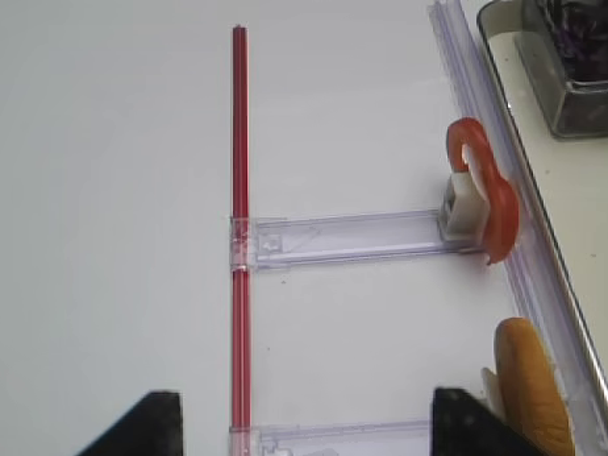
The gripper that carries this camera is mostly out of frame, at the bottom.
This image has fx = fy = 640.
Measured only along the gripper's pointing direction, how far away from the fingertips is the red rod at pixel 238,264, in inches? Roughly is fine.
Around 11 inches to go.
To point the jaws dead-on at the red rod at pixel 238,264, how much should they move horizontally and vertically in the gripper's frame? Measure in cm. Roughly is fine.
It's 4 centimetres to the left and 6 centimetres down in the gripper's frame.
